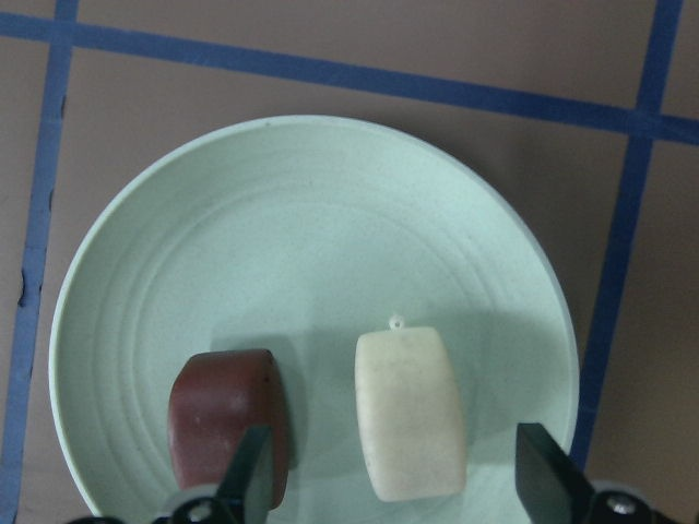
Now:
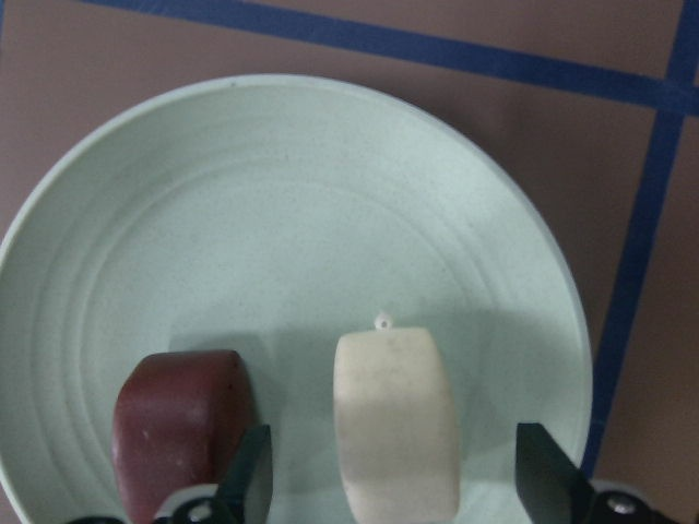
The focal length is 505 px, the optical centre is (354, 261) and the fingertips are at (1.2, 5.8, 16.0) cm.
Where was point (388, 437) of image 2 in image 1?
[403, 418]
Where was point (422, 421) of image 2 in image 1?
[431, 405]
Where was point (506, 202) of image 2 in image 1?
[498, 217]
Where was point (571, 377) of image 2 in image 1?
[561, 369]
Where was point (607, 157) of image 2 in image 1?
[588, 177]
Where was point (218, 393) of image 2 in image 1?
[257, 385]
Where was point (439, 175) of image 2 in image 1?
[442, 195]
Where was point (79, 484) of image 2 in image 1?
[132, 471]
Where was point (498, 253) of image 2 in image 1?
[495, 262]
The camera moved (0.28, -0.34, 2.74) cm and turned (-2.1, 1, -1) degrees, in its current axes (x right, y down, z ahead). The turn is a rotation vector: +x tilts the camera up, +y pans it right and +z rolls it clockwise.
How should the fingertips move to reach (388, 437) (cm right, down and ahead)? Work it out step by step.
Same point in image 1: (403, 418)
Lens distortion: small
Corrected for the turn = (403, 418) rotated by (2.1, -1, 1) degrees = (391, 398)
Parallax in y = 398 − 437 = -39 px
Pixels from centre = 398 − 261 = 137 px
Depth = (focal length × move down − pixels from centre × move ahead) / parallax = (505 × (-0.34) − 137 × 2.74) / (-39) = (-171.7 − 375.38) / (-39) = -547.08 / (-39) = 14.0 cm
Right of the camera = (x − centre x) × depth / focal length = (388 − 354) × 14.0 / 505 = 0.9 cm
Down from the camera = (y − centre y) × depth / focal length = (437 − 261) × 14.0 / 505 = 4.9 cm
Offset = (right, down, depth) − fingertips = (0.9, 4.9, 14.0) − (1.2, 5.8, 16.0) = (-0.3, -0.9, -2.0) cm
If I closed now, would that point be between the fingertips? maybe
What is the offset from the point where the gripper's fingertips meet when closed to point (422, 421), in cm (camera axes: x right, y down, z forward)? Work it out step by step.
Same point in image 1: (431, 405)
Lens distortion: small
Corrected for the turn = (431, 405) rotated by (2.1, -1, 1) degrees = (419, 386)
Parallax in y = 386 − 421 = -35 px
Pixels from centre = 386 − 261 = 125 px
Depth = (focal length × move down − pixels from centre × move ahead) / parallax = (505 × (-0.34) − 125 × 2.74) / (-35) = (-171.7 − 342.5) / (-35) = -514.2 / (-35) = 14.7 cm
Right of the camera = (x − centre x) × depth / focal length = (422 − 354) × 14.7 / 505 = 2.0 cm
Down from the camera = (y − centre y) × depth / focal length = (421 − 261) × 14.7 / 505 = 4.7 cm
Offset = (right, down, depth) − fingertips = (2.0, 4.7, 14.7) − (1.2, 5.8, 16.0) = (0.8, -1.1, -1.3) cm
If I closed now, would that point be between the fingertips? maybe
